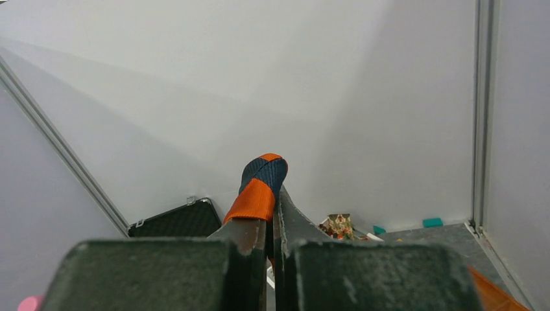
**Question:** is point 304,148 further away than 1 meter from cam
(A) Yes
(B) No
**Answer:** B

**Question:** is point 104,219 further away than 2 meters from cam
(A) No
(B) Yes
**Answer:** A

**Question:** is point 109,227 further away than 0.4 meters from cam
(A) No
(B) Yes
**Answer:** B

